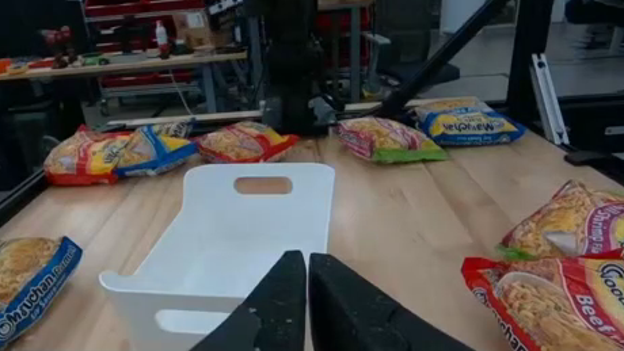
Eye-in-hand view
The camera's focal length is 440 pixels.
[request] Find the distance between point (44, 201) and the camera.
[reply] The camera is separated from point (44, 201) by 21.7 inches.
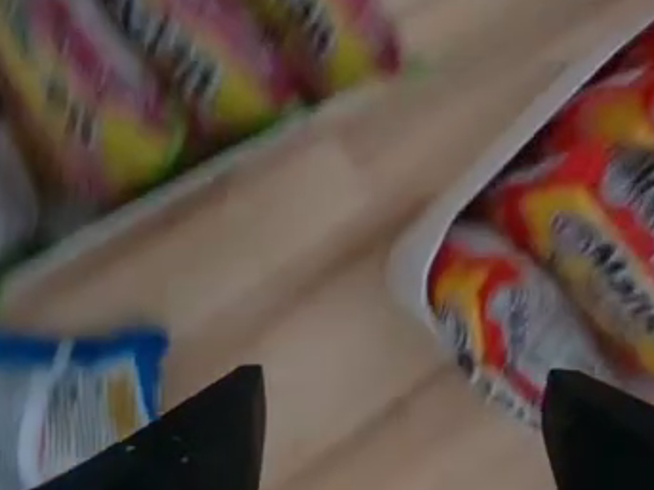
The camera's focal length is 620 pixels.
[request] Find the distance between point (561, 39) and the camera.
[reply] The camera is separated from point (561, 39) by 13.0 inches.
